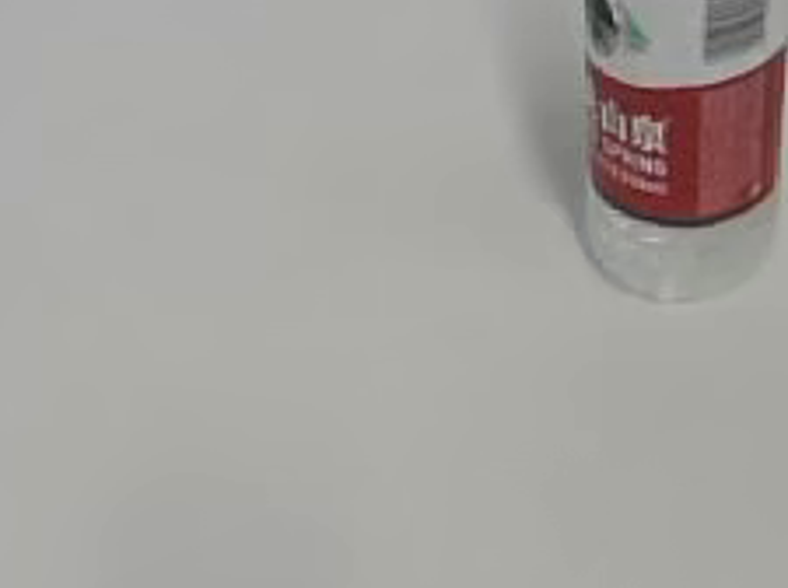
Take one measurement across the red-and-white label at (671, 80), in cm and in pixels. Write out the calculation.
Physical size ≈ 5.5 cm
Edges: (593, 80), (782, 80)
Apparent size = 782 − 593 = 189 px
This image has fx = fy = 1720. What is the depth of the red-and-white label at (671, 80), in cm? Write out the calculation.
Distance = focal length × physical size ÷ apparent size = 1720 × 5.5 ÷ 189 = 50.1 cm
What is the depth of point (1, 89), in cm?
66.7
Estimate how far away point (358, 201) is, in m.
0.602
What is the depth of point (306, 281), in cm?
57.7
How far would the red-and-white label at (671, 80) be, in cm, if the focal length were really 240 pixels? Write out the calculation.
Distance = focal length × physical size ÷ apparent size = 240 × 5.5 ÷ 189 = 7.0 cm
